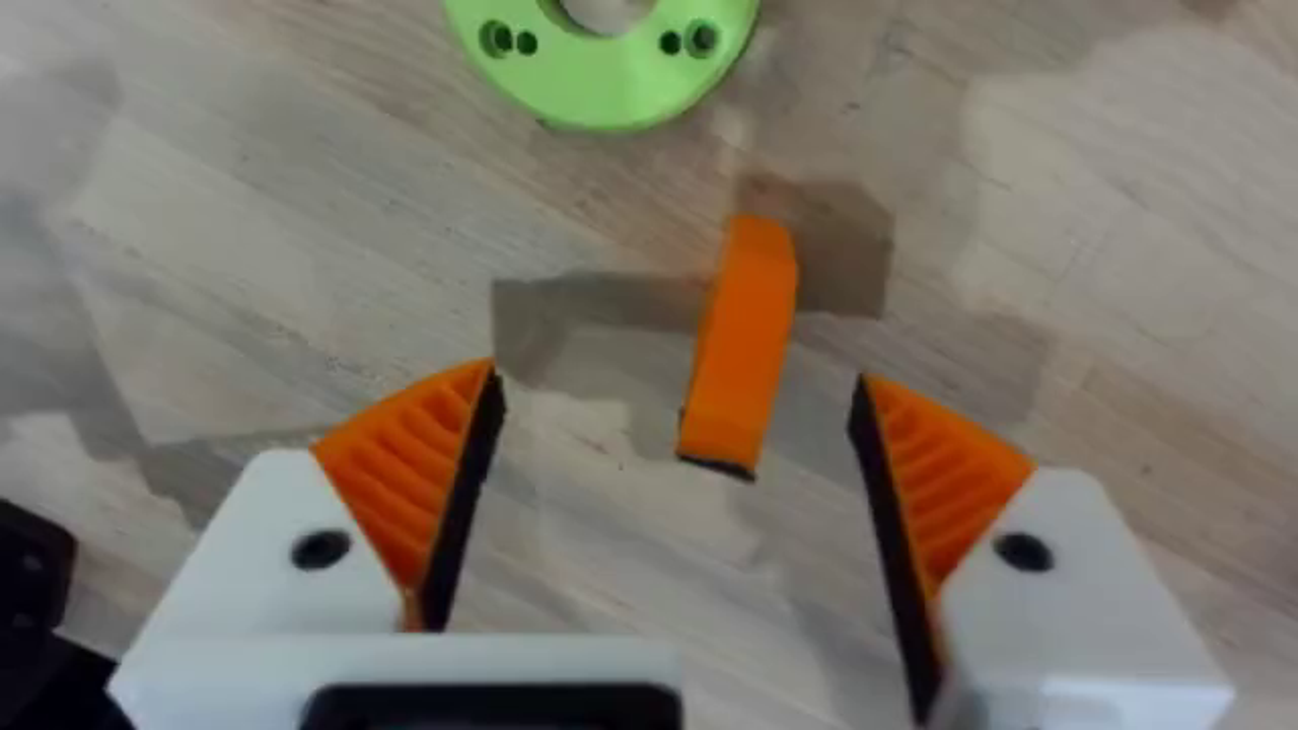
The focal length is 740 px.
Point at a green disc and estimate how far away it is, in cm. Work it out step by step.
Pixel: (597, 82)
Edge pixels: (479, 64), (731, 64)
Size in the image = 731 - 479 = 252 px
Actual size ≈ 7.2 cm
Depth = focal length * actual size / size in the image = 740 * 7.2 / 252 = 21.1 cm
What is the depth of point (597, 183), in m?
0.242
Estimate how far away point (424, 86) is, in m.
0.236
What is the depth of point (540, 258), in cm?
25.4
